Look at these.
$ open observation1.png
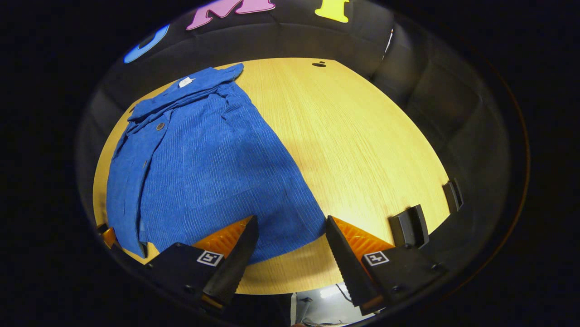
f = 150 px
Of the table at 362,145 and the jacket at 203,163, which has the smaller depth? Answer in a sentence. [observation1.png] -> Of the table at 362,145 and the jacket at 203,163, nearest the camera position is the jacket.
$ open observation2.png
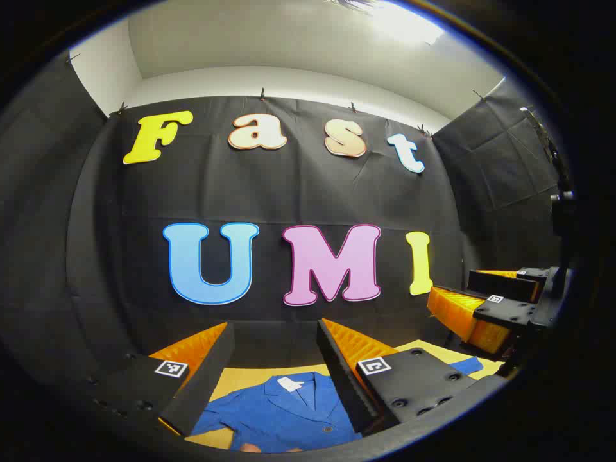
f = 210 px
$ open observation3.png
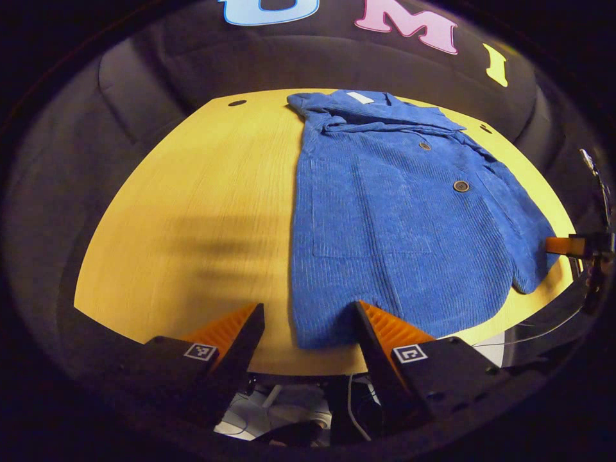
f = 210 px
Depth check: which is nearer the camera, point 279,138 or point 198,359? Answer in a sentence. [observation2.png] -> Of point 279,138 and point 198,359, the one in front from the camera's view is point 198,359.
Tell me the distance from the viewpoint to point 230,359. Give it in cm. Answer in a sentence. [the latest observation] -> Point 230,359 appears at a camera distance of 7.2 cm.
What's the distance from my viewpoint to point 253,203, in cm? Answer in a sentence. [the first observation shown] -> The distance from the camera to point 253,203 is 15.1 cm.
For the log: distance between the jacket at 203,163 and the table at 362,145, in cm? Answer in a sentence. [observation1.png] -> The straight-line distance between the jacket at 203,163 and the table at 362,145 is 24.1 cm.
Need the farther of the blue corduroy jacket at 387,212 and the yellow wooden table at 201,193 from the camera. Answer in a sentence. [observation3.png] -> Looking at the blue corduroy jacket at 387,212 and the yellow wooden table at 201,193, the one further back is the yellow wooden table.
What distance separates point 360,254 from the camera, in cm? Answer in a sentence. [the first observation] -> Point 360,254 sits 7.6 cm from the camera.
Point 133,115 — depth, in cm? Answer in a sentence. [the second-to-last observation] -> The distance from the camera to point 133,115 is 57.4 cm.
